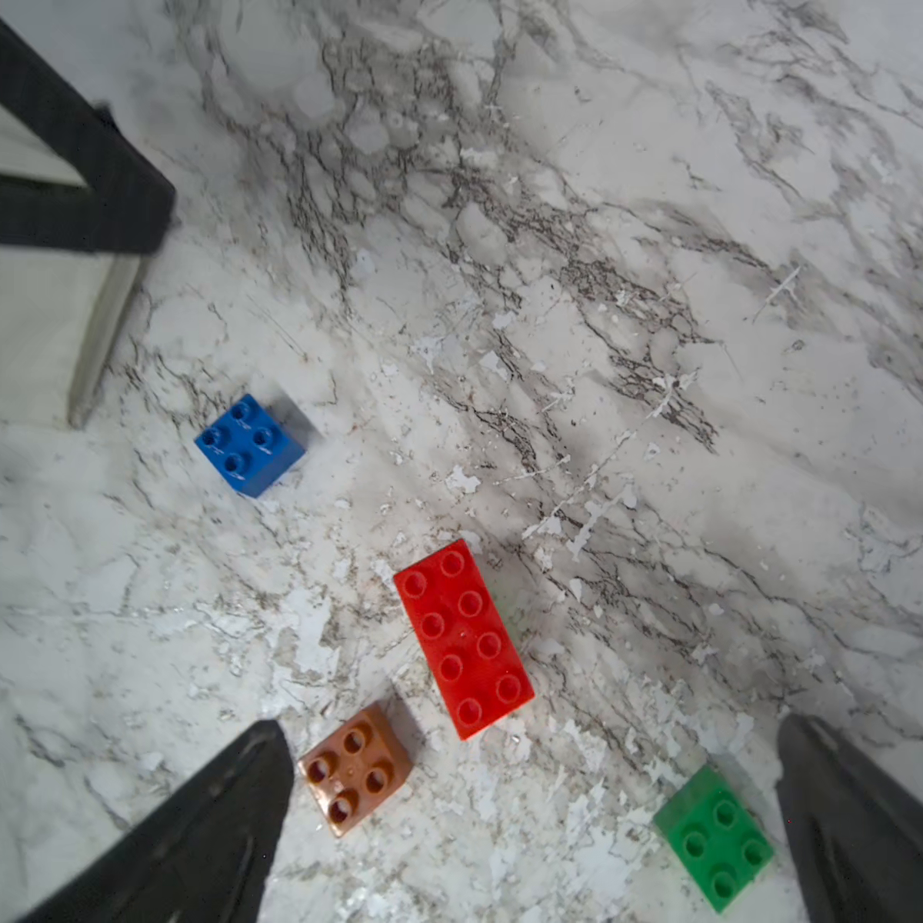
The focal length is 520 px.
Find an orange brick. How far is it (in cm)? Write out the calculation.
Location: (358, 767)
Opposite edges: (329, 736), (382, 802)
Size in the image = √((382 − 329)² + (802 − 736)²) = 85 px
Actual size ≈ 3.1 cm
Distance from the camera = focal length × actual size / size in the image = 520 × 3.1 / 85 = 19.0 cm
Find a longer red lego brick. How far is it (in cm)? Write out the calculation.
Location: (475, 661)
Opposite edges: (425, 655), (502, 622)
Size in the image = √((502 − 425)² + (655 − 622)²) = 84 px
Actual size ≈ 3.1 cm
Distance from the camera = focal length × actual size / size in the image = 520 × 3.1 / 84 = 19.2 cm
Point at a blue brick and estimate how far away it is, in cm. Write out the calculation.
Location: (244, 444)
Opposite edges: (221, 473), (275, 422)
Size in the image = √((275 − 221)² + (473 − 422)²) = 74 px
Actual size ≈ 3.1 cm
Distance from the camera = focal length × actual size / size in the image = 520 × 3.1 / 74 = 21.8 cm
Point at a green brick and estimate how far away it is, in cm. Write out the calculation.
Location: (711, 831)
Opposite edges: (682, 861), (748, 813)
Size in the image = √((748 − 682)² + (861 − 813)²) = 82 px
Actual size ≈ 3.1 cm
Distance from the camera = focal length × actual size / size in the image = 520 × 3.1 / 82 = 19.7 cm
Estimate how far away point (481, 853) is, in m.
0.214
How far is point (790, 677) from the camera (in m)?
0.234
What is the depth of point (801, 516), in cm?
25.2
